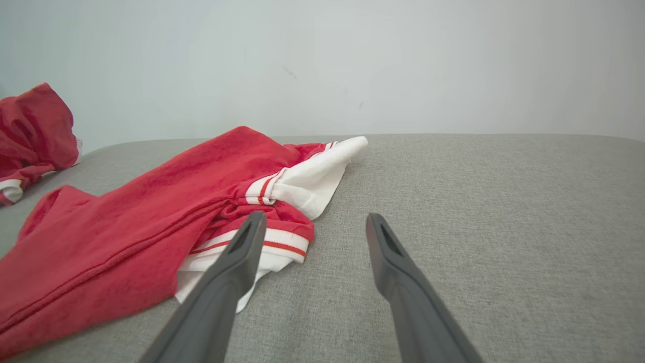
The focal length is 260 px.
Input: What's the z-distance of the garment located at (142, 219) from the camera?
Output: Roughly 7.3 in.
Input: How far is the garment located at (142, 219) to pixel (191, 219)?
Output: Roughly 1.6 in.
Input: Could you check which is nearer to the camera, pixel (523, 274) or pixel (386, 12)?
Output: Pixel (523, 274).
Input: From the camera's viewpoint, is pixel (516, 207) closer in than pixel (280, 14)?
Output: Yep.
